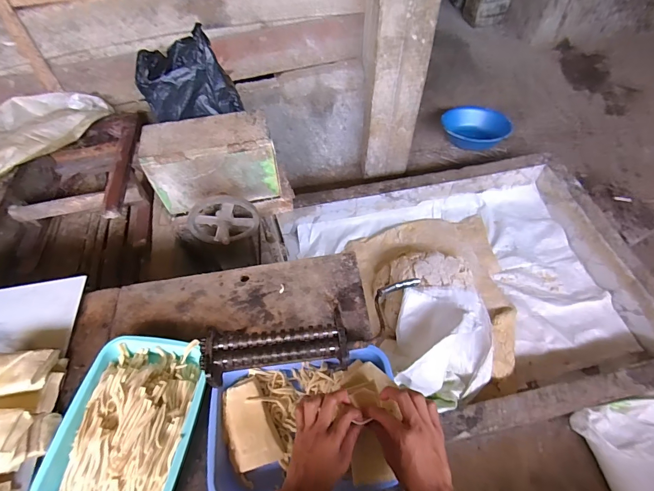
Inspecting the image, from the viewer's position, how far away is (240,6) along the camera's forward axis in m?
1.44

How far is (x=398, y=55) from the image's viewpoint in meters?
1.50

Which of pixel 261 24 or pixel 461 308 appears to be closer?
pixel 461 308

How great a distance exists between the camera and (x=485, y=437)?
54.07 inches

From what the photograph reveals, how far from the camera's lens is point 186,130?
3.238 feet

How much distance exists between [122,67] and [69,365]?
127.5 cm

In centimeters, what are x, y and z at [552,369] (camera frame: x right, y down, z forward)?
(92.1, 50.7, 147.6)

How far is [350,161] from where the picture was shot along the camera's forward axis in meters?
2.11

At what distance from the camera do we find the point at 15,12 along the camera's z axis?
4.168ft

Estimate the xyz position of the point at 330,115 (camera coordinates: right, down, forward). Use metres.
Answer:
(0.020, -0.665, 1.846)

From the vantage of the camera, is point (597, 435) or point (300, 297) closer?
point (300, 297)

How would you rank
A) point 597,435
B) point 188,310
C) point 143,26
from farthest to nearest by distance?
point 143,26, point 597,435, point 188,310

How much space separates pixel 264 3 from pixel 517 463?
6.608 ft

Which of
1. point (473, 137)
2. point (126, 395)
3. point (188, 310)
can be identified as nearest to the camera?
point (126, 395)

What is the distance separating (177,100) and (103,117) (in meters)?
0.60

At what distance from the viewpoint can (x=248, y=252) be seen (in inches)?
49.28

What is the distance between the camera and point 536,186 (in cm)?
190.1

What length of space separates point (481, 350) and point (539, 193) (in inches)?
39.79

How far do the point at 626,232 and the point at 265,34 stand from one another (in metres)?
1.89

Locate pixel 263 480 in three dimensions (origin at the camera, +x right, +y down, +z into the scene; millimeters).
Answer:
(-102, 379, 582)

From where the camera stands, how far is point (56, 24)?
133.7 cm

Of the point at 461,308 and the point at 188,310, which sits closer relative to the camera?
the point at 188,310

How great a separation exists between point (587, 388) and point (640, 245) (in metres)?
0.94
